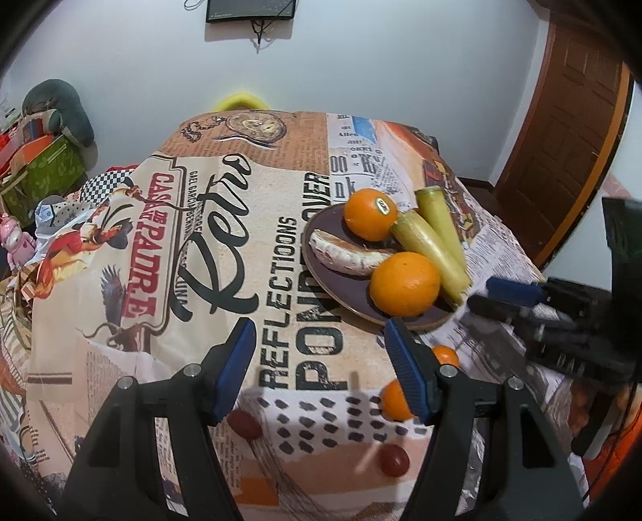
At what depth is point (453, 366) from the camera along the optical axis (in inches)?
2.79

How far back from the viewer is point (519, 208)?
62.60 inches

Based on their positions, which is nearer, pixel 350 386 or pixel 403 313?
pixel 350 386

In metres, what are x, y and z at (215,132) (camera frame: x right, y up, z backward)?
(-0.200, 0.238, -0.393)

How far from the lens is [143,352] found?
0.485 feet

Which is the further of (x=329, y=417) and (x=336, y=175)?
(x=336, y=175)

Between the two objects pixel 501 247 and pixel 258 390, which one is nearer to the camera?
pixel 258 390

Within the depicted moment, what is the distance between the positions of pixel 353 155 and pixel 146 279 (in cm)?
40.5

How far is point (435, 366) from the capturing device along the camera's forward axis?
73 mm

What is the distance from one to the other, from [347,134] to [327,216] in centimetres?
30.6

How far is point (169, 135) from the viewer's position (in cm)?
100.4

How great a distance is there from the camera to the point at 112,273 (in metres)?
0.19

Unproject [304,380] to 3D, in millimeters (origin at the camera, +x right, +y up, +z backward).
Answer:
(-13, -97, -179)

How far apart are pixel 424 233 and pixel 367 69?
125.8 centimetres

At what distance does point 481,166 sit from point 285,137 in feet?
6.67

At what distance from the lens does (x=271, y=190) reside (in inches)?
13.61

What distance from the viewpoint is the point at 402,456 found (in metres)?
0.13

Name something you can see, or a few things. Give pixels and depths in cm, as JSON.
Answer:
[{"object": "dark plate", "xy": [321, 277], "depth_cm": 22.7}, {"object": "pale spotted banana", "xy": [345, 257], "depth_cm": 23.5}, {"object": "printed tablecloth", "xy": [193, 281], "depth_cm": 22.0}]
